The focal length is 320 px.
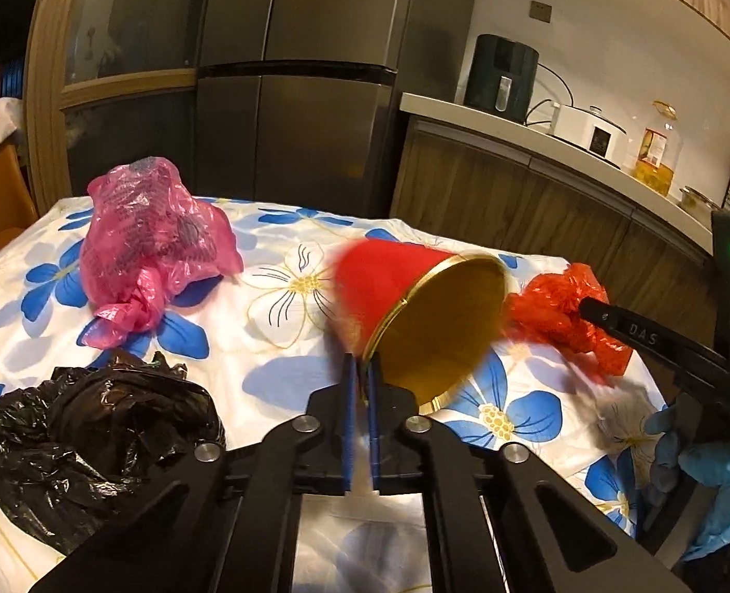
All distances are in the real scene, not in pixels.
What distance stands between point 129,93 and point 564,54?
1.554 meters

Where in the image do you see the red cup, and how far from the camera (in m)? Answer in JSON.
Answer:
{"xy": [418, 314], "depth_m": 0.159}

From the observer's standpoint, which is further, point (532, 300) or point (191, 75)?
point (191, 75)

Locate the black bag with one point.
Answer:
(91,438)

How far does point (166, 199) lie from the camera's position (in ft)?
0.481

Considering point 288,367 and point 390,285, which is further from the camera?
point 288,367

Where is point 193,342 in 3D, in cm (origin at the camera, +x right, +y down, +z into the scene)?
(-9.6, 2.6, 15.7)

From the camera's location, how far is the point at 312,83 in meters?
0.631

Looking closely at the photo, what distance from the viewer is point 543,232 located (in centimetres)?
68.3

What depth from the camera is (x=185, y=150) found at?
3.143 feet

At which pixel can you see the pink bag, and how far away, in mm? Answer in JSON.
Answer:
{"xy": [154, 246], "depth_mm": 148}

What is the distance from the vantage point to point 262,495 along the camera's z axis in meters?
0.054

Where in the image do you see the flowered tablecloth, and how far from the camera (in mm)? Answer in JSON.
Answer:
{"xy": [283, 246], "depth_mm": 255}

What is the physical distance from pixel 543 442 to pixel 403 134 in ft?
2.637

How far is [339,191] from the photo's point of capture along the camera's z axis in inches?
29.98

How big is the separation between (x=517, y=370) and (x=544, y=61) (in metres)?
1.275

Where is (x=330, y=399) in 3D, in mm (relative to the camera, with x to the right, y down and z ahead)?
(-11, 32, 95)

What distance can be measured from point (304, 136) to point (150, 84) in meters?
0.618

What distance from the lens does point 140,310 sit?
14.5 cm

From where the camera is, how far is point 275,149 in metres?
0.774

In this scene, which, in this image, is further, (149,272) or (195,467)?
(149,272)
